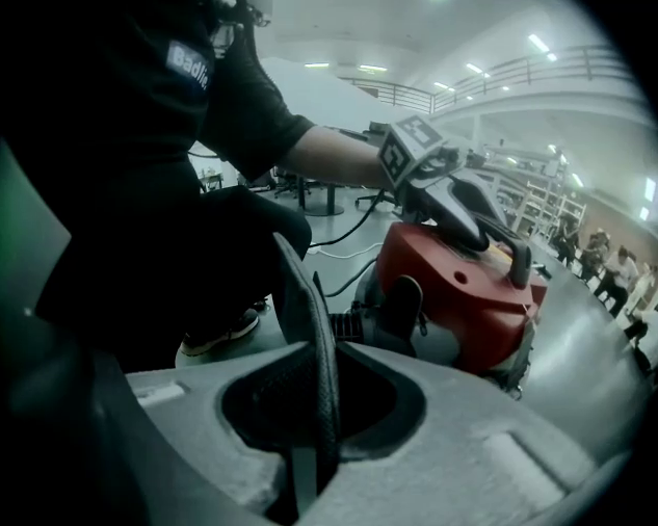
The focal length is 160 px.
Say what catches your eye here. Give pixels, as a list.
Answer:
- dust bag (315, 360)

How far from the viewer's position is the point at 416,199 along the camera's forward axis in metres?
0.187

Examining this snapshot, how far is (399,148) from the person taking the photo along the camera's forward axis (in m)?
0.157

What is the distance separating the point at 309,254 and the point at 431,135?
844 millimetres

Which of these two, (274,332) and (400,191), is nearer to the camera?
(400,191)

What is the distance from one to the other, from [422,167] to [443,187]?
3.5 cm

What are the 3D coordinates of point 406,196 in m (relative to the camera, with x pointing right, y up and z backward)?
(0.108, 0.092, -0.193)

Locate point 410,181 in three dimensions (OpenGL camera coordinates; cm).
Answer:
(10.1, 10.2, -16.9)

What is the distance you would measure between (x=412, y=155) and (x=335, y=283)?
621mm

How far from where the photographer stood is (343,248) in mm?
992

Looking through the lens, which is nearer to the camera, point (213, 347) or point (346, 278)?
point (213, 347)

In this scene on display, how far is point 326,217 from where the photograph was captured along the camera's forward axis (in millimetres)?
1537

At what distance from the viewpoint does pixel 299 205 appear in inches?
68.48

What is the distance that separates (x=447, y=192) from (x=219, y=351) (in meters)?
0.714

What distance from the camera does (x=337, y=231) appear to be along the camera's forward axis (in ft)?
4.089

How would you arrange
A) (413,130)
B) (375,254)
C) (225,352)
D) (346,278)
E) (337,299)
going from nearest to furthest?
1. (413,130)
2. (225,352)
3. (337,299)
4. (346,278)
5. (375,254)

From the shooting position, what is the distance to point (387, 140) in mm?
171

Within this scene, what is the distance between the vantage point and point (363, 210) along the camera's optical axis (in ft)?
5.923
